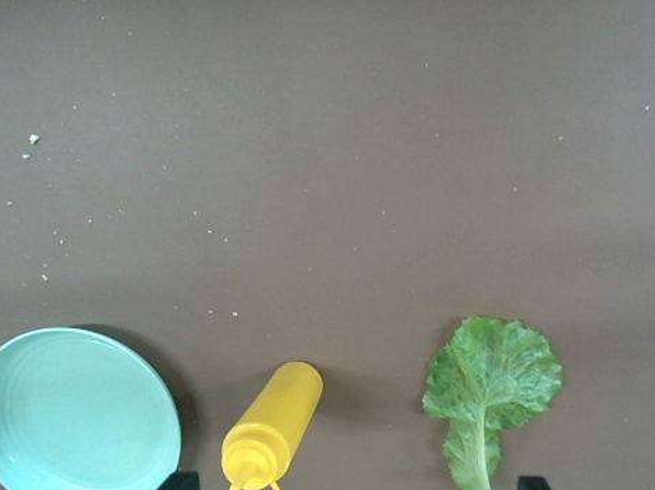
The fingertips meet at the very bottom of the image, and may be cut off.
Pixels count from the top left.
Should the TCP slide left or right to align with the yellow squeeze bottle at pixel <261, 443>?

My answer: left.

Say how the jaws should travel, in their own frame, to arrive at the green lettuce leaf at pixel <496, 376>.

It's 9.9 centimetres right, 5.0 centimetres down and 30.5 centimetres forward.

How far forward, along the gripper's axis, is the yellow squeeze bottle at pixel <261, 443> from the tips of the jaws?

18.3 centimetres along the approach axis.

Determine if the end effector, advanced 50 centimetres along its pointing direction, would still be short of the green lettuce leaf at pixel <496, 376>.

no

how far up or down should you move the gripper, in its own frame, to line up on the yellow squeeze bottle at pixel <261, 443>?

Move the gripper 6.1 centimetres down.

